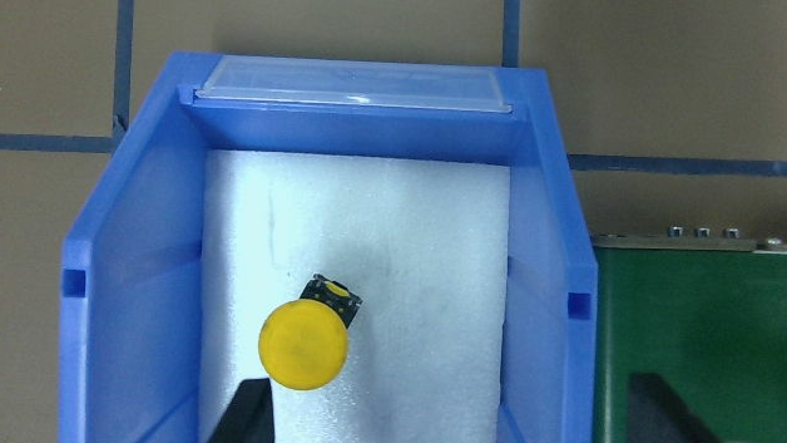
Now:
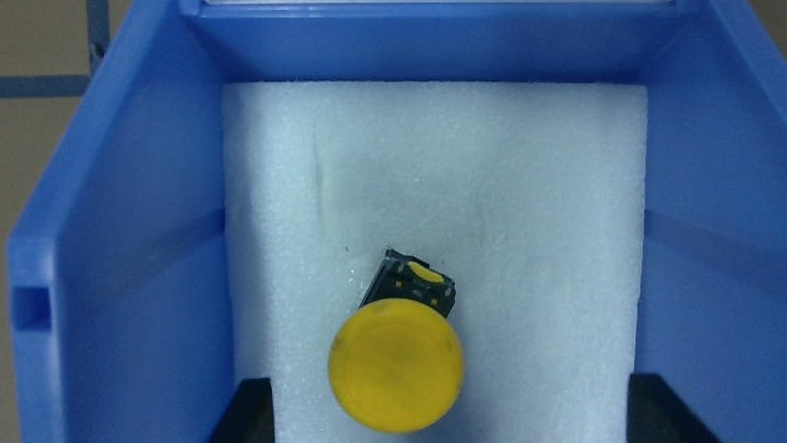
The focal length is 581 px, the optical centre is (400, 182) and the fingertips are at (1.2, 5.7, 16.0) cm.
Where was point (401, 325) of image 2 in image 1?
[307, 316]
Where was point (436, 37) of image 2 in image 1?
[356, 127]
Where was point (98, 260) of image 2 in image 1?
[114, 259]
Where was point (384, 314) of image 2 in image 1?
[296, 308]
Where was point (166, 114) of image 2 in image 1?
[166, 171]
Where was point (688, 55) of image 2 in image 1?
[524, 149]
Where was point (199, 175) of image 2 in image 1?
[186, 214]
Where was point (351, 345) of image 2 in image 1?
[274, 328]
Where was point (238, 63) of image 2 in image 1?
[218, 137]
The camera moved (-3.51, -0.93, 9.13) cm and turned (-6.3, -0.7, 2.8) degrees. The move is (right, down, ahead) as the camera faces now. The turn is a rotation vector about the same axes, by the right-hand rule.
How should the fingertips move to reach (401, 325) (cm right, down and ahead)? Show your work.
Match in image 1: (307, 316)
Lens distortion: small
Without the rotation = (307, 316) rotated by (6.3, 0.7, -2.8) degrees = (321, 254)
Parallax in x = 321 - 401 = -80 px
Pixels from centre = 321 - 400 = -79 px
Depth = (focal length · move right - pixels from centre · move ahead) / parallax = (581 · (-3.51) - (-79) · 9.13) / (-80) = (-2039.31 - (-721.27)) / (-80) = -1318.04 / (-80) = 16.5 cm
Right of the camera = (x - centre x) · depth / focal length = (401 - 400) · 16.5 / 581 = 0.0 cm
Down from the camera = (y - centre y) · depth / focal length = (325 - 182) · 16.5 / 581 = 4.1 cm
From the fingertips = (right, down, depth) - fingertips = (0.0, 4.1, 16.5) - (1.2, 5.7, 16.0) = (-1.2, -1.6, 0.5) cm
Between the fingers? maybe
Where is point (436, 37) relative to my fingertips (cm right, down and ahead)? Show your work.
Match in image 1: (356, 127)
Lens distortion: small
Without the rotation = (356, 127) rotated by (6.3, 0.7, -2.8) degrees = (358, 64)
Parallax in x = 358 - 436 = -78 px
Pixels from centre = 358 - 400 = -42 px
Depth = (focal length · move right - pixels from centre · move ahead) / parallax = (581 · (-3.51) - (-42) · 9.13) / (-78) = (-2039.31 - (-383.46)) / (-78) = -1655.85 / (-78) = 21.2 cm
Right of the camera = (x - centre x) · depth / focal length = (436 - 400) · 21.2 / 581 = 1.3 cm
Down from the camera = (y - centre y) · depth / focal length = (37 - 182) · 21.2 / 581 = -5.3 cm
From the fingertips = (right, down, depth) - fingertips = (1.3, -5.3, 21.2) - (1.2, 5.7, 16.0) = (0.1, -11.0, 5.2) cm
Between the fingers? no
